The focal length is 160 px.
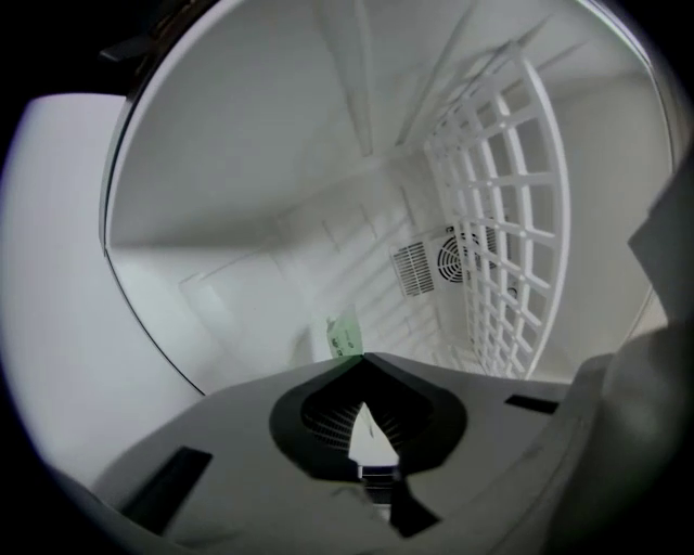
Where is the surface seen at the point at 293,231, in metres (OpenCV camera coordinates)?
(-0.087, -0.057, 0.212)

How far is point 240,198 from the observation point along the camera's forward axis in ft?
0.37

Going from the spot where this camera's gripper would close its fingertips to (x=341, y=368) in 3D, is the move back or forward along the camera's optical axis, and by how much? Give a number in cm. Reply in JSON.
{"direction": "back", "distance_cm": 2.6}

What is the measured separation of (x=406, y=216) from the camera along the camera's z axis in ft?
0.67

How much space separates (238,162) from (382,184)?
0.524ft

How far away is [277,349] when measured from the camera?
0.17 meters

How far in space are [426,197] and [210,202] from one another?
0.23m

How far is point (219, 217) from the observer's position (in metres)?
0.11

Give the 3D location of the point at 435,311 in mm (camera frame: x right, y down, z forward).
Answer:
(134, 67, 261)

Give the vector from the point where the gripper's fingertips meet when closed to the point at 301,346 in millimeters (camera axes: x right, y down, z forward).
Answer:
(-83, 47, 97)

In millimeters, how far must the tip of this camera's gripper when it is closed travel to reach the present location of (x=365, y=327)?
173

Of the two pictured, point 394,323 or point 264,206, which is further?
point 394,323

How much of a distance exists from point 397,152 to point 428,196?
6.8 centimetres

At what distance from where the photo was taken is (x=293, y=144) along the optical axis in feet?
0.29

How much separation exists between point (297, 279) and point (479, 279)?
23.9 centimetres

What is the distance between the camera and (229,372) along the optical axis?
0.11 m

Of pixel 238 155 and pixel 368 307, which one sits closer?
pixel 238 155

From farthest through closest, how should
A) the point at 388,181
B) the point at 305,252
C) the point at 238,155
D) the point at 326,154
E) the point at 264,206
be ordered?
the point at 305,252 > the point at 388,181 > the point at 264,206 > the point at 326,154 > the point at 238,155

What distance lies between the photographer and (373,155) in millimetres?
160

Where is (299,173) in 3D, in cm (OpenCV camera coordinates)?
(-5.2, -8.9, 13.0)

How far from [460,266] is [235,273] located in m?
0.29

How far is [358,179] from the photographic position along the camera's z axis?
185 mm

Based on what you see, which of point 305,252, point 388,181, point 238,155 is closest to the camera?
point 238,155

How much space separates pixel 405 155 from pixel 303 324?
0.26 meters

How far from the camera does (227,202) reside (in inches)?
4.10

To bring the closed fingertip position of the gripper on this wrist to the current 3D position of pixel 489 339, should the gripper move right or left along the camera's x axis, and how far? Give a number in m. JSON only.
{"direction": "right", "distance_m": 0.163}
